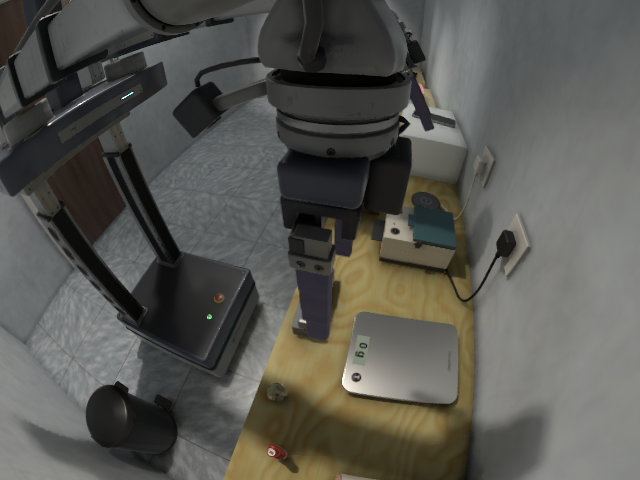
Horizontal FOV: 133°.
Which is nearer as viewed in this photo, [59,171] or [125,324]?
[125,324]

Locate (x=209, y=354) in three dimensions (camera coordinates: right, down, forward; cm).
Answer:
(-43.1, 44.6, 94.9)

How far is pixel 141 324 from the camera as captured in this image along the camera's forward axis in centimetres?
100.9

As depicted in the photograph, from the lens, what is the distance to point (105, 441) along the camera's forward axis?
1.818ft

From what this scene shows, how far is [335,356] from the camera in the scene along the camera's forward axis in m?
0.491

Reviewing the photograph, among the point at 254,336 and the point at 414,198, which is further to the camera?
the point at 254,336

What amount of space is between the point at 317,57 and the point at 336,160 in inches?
1.80

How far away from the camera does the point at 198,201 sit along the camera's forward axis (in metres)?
2.011

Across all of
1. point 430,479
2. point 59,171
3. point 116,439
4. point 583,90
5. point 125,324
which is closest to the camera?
point 583,90

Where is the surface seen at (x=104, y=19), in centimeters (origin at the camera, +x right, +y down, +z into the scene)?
(-13.8, -14.1, 9.5)

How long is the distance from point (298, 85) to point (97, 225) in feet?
7.949

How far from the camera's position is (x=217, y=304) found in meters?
1.099

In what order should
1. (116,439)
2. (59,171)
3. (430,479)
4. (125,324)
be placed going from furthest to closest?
(59,171), (125,324), (116,439), (430,479)

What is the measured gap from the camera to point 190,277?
119.5cm

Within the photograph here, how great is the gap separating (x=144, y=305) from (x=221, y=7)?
1316 mm

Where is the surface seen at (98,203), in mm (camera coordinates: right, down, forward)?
(-1778, -293, 1692)

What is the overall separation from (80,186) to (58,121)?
1681 millimetres

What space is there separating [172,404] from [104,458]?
0.464 metres

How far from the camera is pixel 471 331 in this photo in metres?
0.509

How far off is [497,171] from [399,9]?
3.272 meters

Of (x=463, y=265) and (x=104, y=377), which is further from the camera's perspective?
(x=104, y=377)

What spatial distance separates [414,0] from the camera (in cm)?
225.6

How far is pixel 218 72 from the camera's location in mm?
2765
